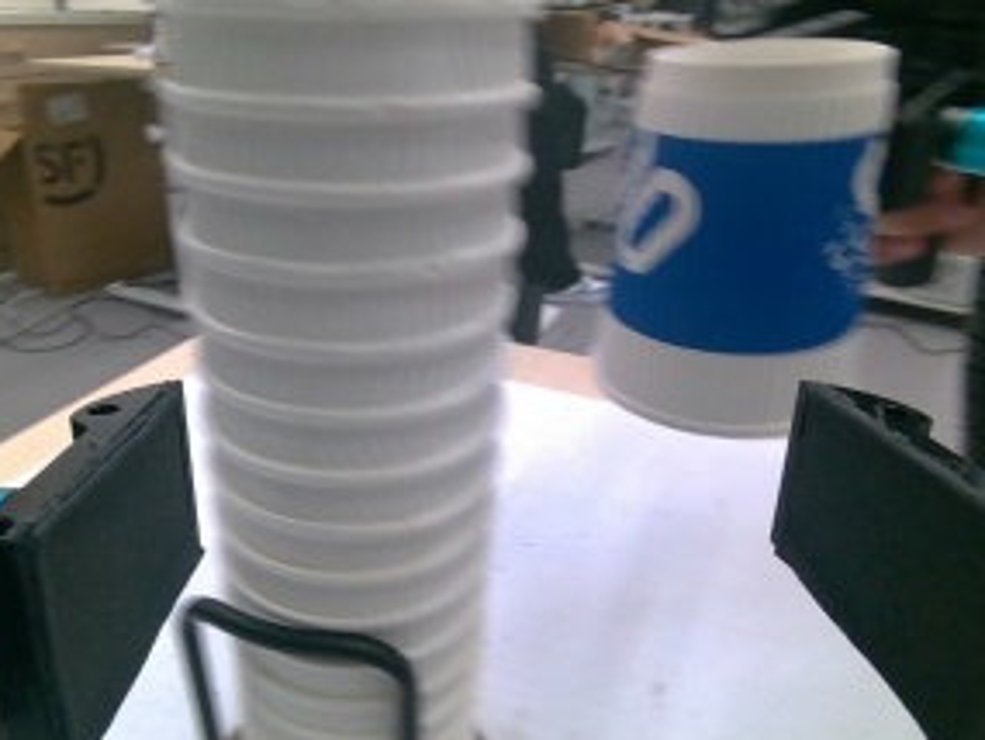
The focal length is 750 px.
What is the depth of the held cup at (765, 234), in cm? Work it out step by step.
Actual size: about 6.1 cm
Edges: (621, 214), (868, 249)
Size in the image = sqrt((868 - 621)^2 + (249 - 214)^2) = 249 px
Distance from the camera = focal length * actual size / size in the image = 750 * 6.1 / 249 = 18.4 cm
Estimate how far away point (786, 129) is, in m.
0.17
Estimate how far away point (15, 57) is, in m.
2.49
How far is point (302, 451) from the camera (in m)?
0.17
